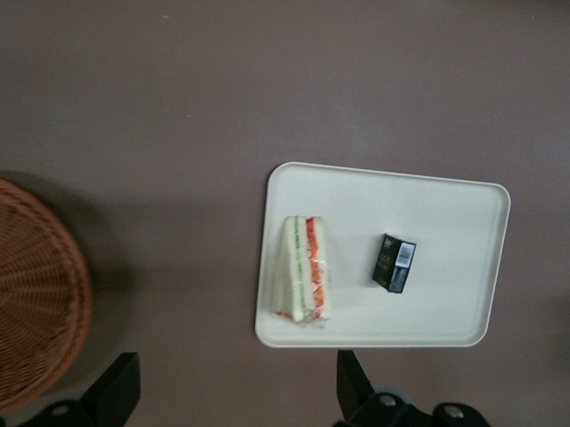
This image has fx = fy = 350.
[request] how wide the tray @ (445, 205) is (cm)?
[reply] The tray @ (445, 205): about 26.7 cm.
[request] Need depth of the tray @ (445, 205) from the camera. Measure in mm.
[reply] About 519 mm from the camera.
